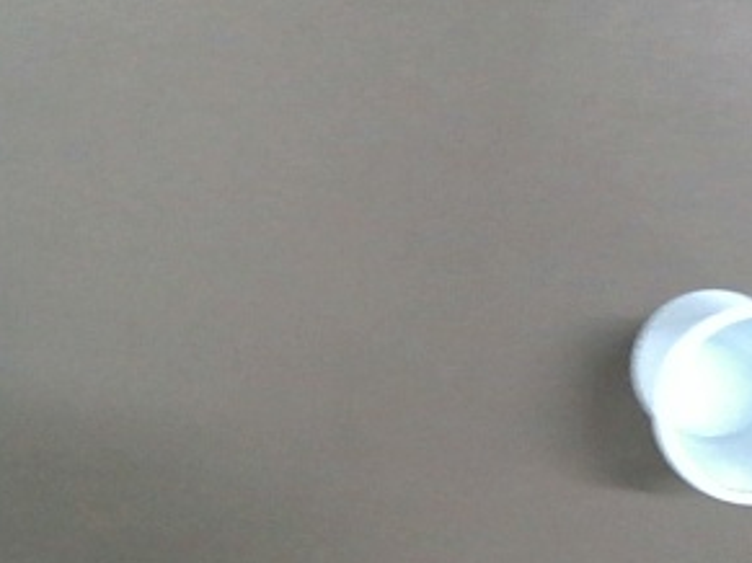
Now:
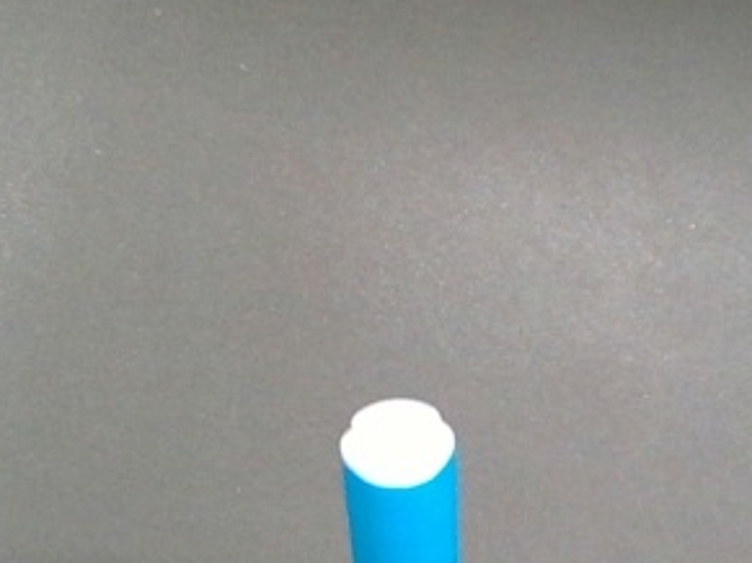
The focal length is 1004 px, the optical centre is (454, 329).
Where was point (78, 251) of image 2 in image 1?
[542, 76]
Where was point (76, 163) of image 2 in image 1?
[539, 22]
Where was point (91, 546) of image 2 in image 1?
[554, 241]
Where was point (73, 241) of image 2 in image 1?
[539, 70]
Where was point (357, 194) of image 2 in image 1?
[703, 36]
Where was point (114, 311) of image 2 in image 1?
[563, 110]
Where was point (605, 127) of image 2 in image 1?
out of view
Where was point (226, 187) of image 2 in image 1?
[625, 34]
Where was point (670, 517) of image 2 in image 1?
out of view
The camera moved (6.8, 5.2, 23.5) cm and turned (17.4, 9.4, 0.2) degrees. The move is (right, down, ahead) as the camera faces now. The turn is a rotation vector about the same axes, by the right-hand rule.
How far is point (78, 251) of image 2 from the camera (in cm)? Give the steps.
Match in image 1: (542, 76)
Lens distortion: small
With the camera's turn undone = (542, 76) rotated by (-17.4, -9.4, -0.2) degrees = (375, 387)
Shift in x = 375 - 78 = 297 px
Pixels from centre = 375 - 454 = -79 px
Depth = (focal length · move right - pixels from centre · move ahead) / shift = (1004 · 6.8 - (-79) · 23.5) / 297 = (6827.2 - (-1856.5)) / 297 = 8683.7 / 297 = 29.2 cm
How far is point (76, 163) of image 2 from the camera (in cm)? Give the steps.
Match in image 1: (539, 22)
Lens distortion: small
With the camera's turn undone = (539, 22) rotated by (-17.4, -9.4, -0.2) degrees = (372, 337)
Shift in x = 372 - 76 = 296 px
Pixels from centre = 372 - 454 = -82 px
Depth = (focal length · move right - pixels from centre · move ahead) / shift = (1004 · 6.8 - (-82) · 23.5) / 296 = (6827.2 - (-1927)) / 296 = 8754.2 / 296 = 29.6 cm
